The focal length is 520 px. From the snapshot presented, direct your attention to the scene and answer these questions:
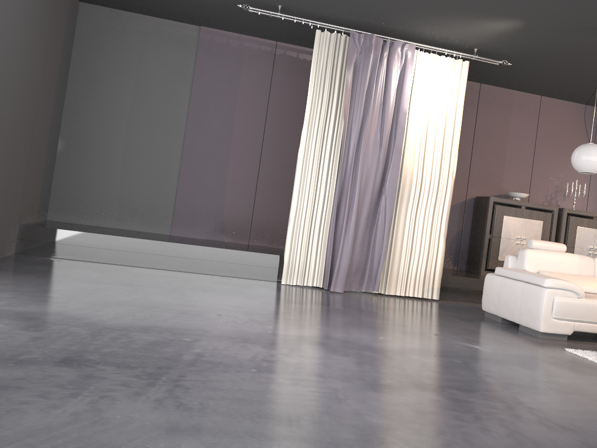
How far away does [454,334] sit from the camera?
414 cm

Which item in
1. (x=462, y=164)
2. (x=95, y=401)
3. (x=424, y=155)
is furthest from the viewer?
(x=462, y=164)

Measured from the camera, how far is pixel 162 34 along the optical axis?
653cm

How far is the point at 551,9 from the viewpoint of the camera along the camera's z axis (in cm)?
482

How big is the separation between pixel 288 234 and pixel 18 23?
3226mm

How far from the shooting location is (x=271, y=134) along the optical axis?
268 inches

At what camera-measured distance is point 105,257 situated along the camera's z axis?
17.8ft

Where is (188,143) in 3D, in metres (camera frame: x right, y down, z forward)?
(-1.41, -0.70, 6.58)

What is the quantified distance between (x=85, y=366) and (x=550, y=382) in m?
2.58

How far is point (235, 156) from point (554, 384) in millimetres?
4632

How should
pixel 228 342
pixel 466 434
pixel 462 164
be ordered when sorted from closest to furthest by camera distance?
1. pixel 466 434
2. pixel 228 342
3. pixel 462 164

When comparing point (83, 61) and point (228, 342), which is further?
point (83, 61)

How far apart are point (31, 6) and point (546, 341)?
5442 mm

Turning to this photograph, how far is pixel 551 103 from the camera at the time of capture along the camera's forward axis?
7664 mm

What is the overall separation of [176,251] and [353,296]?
6.43 feet

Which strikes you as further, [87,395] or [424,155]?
[424,155]

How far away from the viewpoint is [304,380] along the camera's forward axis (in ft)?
8.15

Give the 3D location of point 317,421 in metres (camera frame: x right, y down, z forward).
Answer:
(0.07, 0.87, 2.01)

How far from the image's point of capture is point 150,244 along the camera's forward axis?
5512 mm

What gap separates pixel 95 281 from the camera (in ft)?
14.2

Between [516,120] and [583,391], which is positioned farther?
[516,120]

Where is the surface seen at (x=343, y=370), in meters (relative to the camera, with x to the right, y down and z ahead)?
(0.24, 0.91, 2.74)

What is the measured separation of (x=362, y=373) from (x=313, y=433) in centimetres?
89
